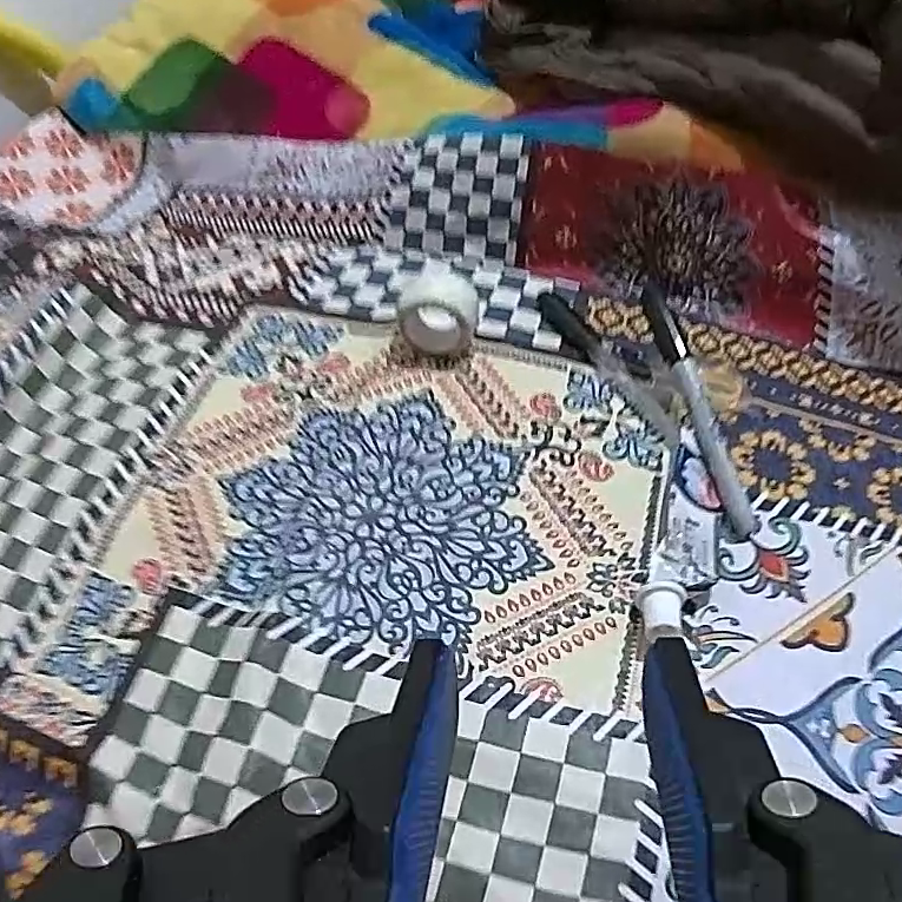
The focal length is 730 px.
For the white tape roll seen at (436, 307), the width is 0.037 metres.
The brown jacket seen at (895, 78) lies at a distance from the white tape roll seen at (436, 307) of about 0.318 metres.
